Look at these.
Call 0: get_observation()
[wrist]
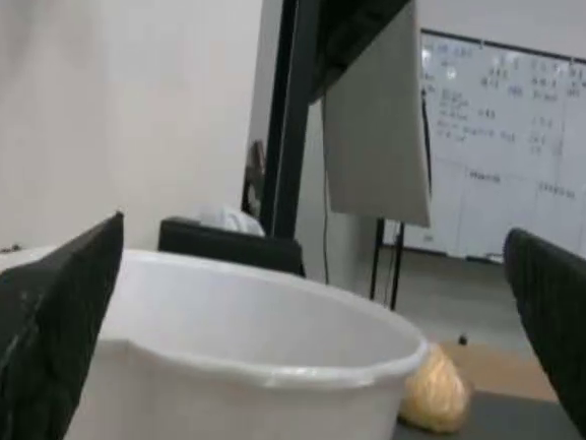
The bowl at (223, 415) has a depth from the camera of 17.6 cm.
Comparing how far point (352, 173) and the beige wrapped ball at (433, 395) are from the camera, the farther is point (352, 173).
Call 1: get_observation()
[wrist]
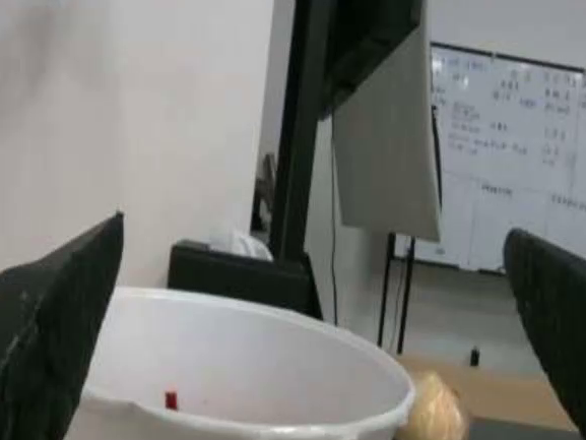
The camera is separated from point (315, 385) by 36.7 cm.
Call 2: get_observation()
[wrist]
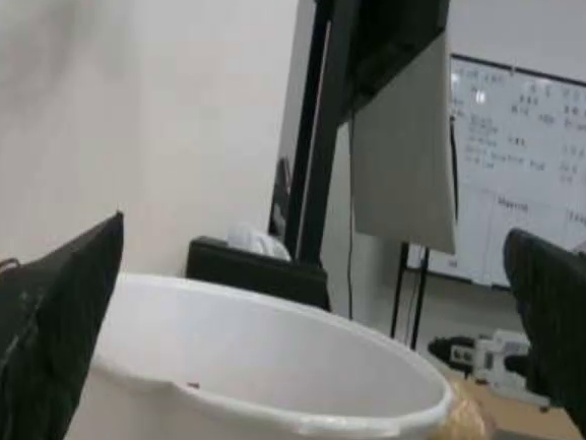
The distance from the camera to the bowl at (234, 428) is 18.5 cm.
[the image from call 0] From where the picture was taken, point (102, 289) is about 11.6 cm away.
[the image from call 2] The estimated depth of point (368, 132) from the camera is 199.9 cm.
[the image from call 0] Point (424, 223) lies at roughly 187.0 cm from the camera.
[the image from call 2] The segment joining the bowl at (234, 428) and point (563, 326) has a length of 12.0 cm.
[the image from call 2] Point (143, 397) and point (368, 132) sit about 187.1 cm from each other.
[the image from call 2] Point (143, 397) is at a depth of 19.0 cm.
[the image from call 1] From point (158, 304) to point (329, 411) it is 14.8 cm.
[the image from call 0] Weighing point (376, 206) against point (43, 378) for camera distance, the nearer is point (43, 378).
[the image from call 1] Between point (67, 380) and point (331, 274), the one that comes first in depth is point (67, 380).
